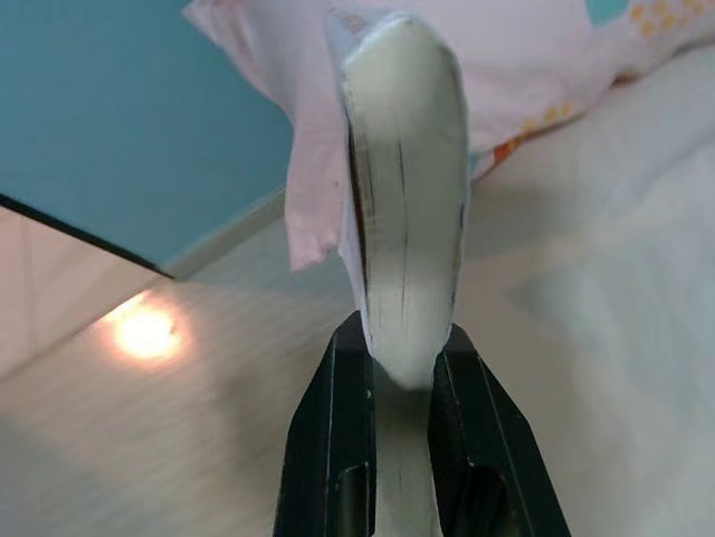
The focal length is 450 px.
Estimate, in the real 3D scene, the distance from pixel 273,299 to pixel 585,95. (in metres) Just the number. -> 0.766
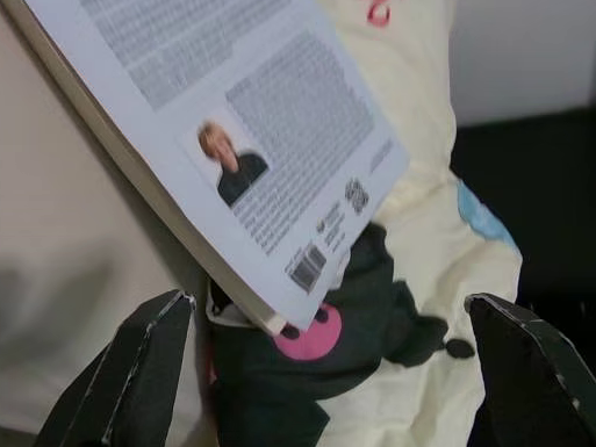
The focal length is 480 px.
Estimate, in the real 3D scene, the distance from pixel 274,124 to pixel 373,384. (in metres) Just the number. -> 0.149
